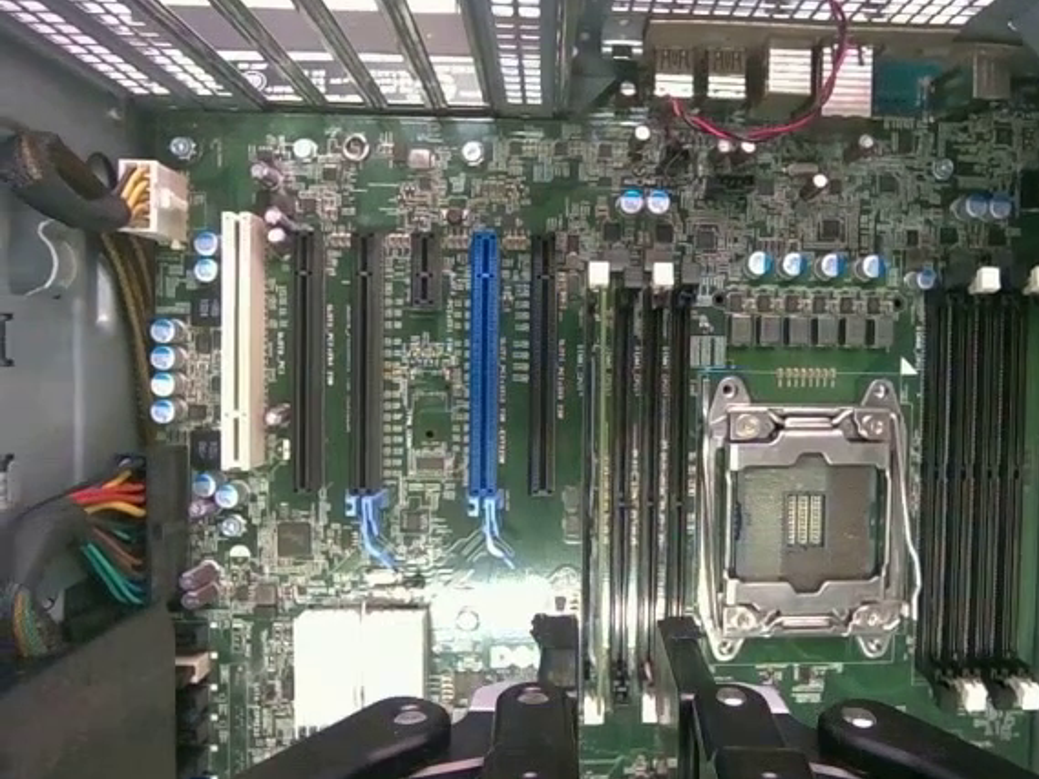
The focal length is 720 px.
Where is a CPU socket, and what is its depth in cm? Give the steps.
Location: (806, 548)
Edges: (806, 406), (809, 634)
Span in pixels = √((809 − 806)² + (634 − 406)²) = 228 px
True span ≈ 8.2 cm
Depth = focal length × true span / span in pixels = 720 × 8.2 / 228 = 25.9 cm
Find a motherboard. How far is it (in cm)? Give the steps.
Location: (594, 373)
Edges: (191, 461), (1038, 438)
Span in pixels = √((1038 − 191)² + (461 − 438)²) = 847 px
True span ≈ 30.5 cm
Depth = focal length × true span / span in pixels = 720 × 30.5 / 847 = 25.9 cm
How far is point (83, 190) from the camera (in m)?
0.198
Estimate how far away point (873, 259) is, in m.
0.253
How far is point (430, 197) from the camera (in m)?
0.253
